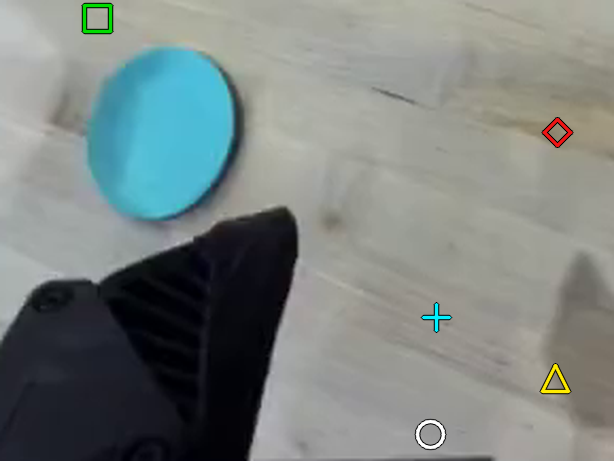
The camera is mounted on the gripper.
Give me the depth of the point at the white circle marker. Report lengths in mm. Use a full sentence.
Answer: In this image, the depth of the point at the white circle marker is roughly 431 millimeters.
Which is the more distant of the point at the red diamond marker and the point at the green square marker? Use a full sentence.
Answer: Comparing how far the point at the red diamond marker and the point at the green square marker are from the camera, the farther is the point at the green square marker.
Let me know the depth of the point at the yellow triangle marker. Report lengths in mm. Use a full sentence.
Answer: The depth at the point at the yellow triangle marker is 400 millimeters.
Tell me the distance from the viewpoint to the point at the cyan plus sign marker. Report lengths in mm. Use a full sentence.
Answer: The point at the cyan plus sign marker has a depth from the camera of 435 millimeters.
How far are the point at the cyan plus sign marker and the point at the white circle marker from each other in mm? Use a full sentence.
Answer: The distance of the point at the cyan plus sign marker from the point at the white circle marker is about 63 millimeters.
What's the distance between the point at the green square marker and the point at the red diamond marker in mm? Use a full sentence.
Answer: The estimated distance from the point at the red diamond marker to the point at the green square marker is 346 millimeters.
